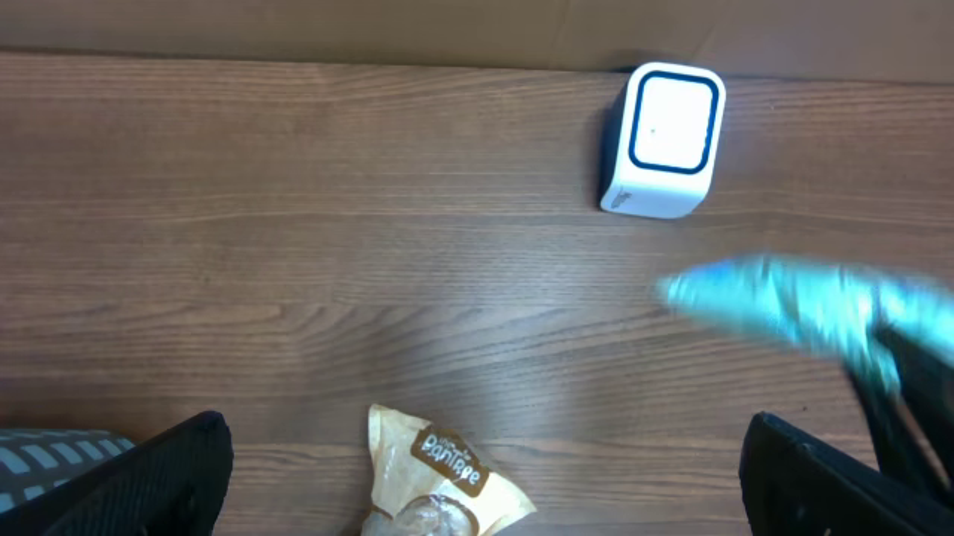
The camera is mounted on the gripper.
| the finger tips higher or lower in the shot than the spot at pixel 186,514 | higher |
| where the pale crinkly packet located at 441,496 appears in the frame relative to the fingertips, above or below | below |
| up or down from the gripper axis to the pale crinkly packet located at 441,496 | down |
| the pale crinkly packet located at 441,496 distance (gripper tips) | 32 cm |
